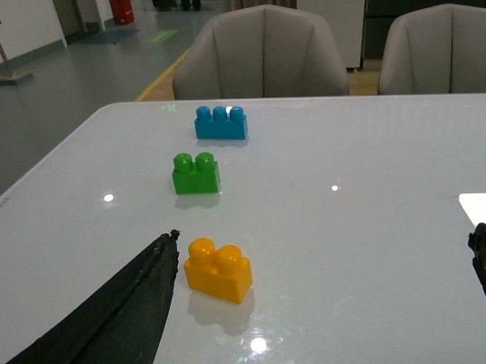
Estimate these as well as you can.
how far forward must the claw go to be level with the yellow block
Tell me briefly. I'd say 18.2 cm.
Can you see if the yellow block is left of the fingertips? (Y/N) Y
